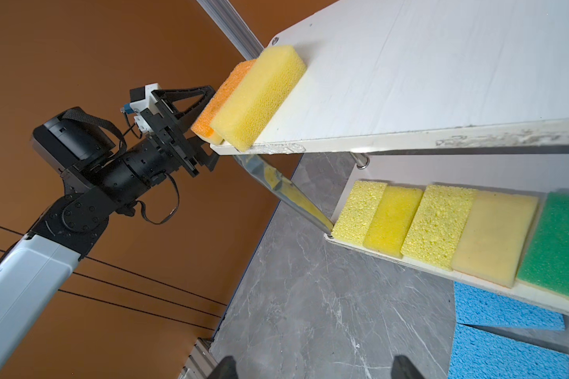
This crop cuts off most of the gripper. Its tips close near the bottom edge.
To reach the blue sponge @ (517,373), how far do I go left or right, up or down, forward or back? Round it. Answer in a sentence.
Move 25 cm to the right, 22 cm down and 15 cm forward.
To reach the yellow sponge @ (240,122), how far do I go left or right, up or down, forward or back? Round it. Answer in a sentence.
Move 7 cm to the left, 5 cm up and 22 cm forward.
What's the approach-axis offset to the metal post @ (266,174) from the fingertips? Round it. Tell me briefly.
I'd say 33 cm.
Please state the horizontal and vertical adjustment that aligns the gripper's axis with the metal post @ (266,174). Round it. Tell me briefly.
Shift 7 cm to the left and 4 cm down.
